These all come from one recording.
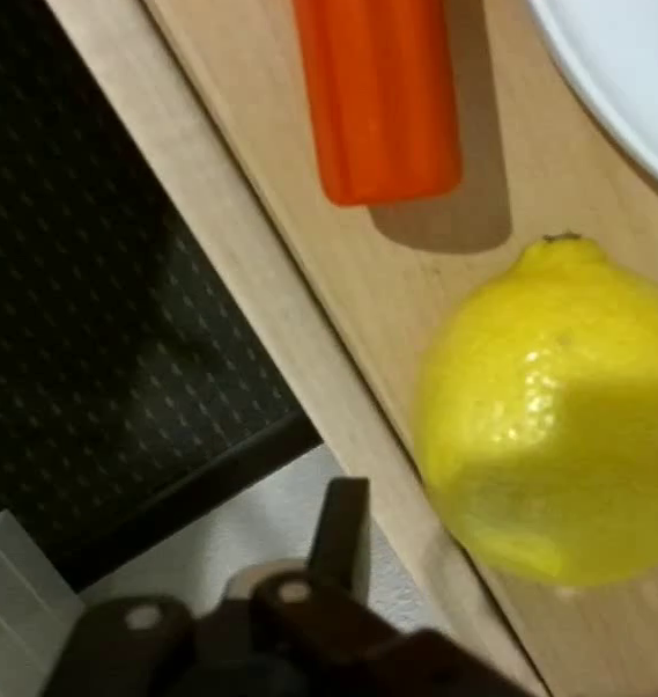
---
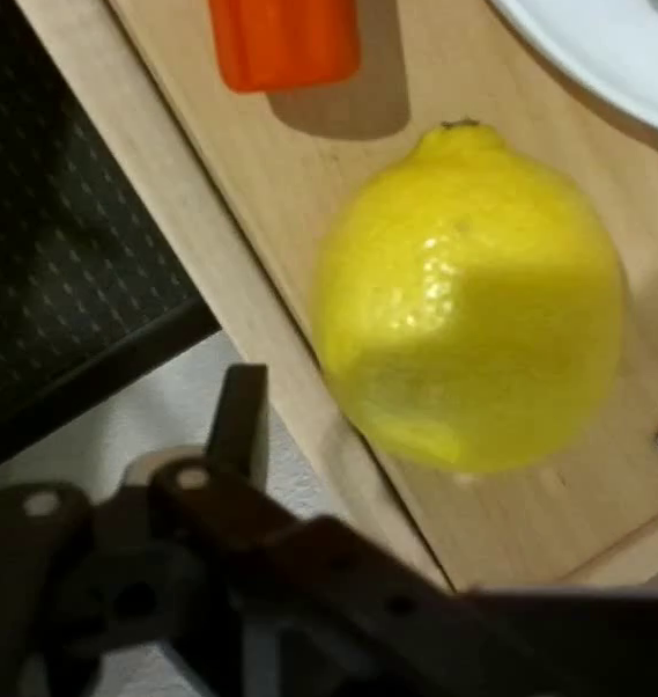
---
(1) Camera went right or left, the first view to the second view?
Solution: right
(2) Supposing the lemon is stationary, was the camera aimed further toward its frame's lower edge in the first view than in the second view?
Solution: no
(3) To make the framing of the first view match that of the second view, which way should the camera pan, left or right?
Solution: right
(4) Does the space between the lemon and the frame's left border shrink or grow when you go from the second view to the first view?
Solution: grow
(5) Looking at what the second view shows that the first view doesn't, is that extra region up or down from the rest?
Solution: down
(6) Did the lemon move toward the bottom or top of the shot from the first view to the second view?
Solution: top
